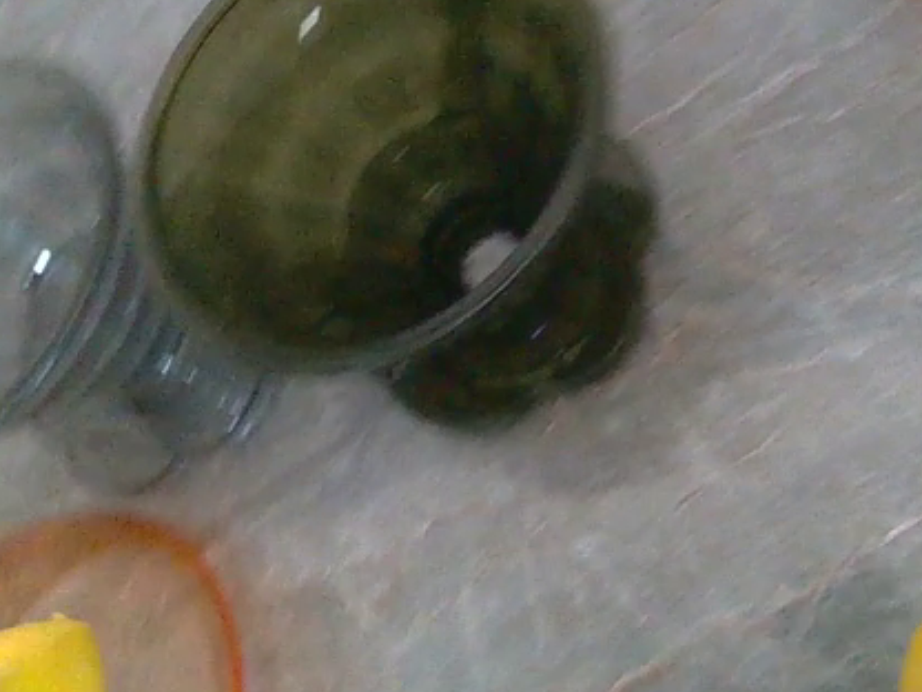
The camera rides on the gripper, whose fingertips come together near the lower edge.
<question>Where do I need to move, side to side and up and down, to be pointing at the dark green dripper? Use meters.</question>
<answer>Correction is 0.029 m left and 0.008 m up.</answer>
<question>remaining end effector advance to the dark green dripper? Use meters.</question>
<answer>Approx. 0.153 m.</answer>
